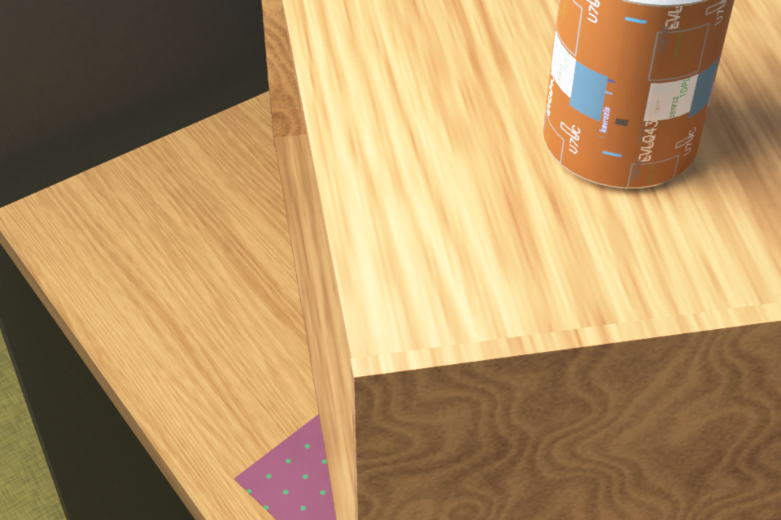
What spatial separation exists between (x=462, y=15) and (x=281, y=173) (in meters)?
0.352

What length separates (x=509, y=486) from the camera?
1.936 feet

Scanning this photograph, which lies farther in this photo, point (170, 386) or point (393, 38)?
point (170, 386)

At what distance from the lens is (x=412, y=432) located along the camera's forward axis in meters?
0.545

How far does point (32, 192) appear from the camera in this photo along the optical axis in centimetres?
104.6

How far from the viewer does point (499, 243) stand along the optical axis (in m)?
0.562

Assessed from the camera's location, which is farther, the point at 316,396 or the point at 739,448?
the point at 316,396

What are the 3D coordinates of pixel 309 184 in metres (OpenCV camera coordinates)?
(-0.064, -0.060, 0.993)

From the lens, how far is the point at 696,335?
52.9 centimetres

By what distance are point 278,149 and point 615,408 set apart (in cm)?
52.4

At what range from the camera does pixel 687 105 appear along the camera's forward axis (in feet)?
1.806

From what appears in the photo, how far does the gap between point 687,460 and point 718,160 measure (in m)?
0.143

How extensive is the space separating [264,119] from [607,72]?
1.841ft

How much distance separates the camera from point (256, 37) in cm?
109.0

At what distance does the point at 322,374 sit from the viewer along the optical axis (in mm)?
863

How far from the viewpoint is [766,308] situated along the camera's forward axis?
0.535 metres

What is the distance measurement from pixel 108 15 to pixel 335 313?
0.302 m

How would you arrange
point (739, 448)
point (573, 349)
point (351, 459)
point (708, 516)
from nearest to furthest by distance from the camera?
1. point (573, 349)
2. point (739, 448)
3. point (708, 516)
4. point (351, 459)

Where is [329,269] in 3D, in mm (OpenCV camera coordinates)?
(-45, 7, 930)

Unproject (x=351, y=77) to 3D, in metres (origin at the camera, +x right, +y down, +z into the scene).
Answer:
(-0.020, -0.093, 0.641)

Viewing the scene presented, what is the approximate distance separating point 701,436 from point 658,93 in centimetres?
16.4

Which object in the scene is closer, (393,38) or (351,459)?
(393,38)

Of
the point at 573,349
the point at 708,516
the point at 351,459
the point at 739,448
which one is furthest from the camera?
the point at 351,459
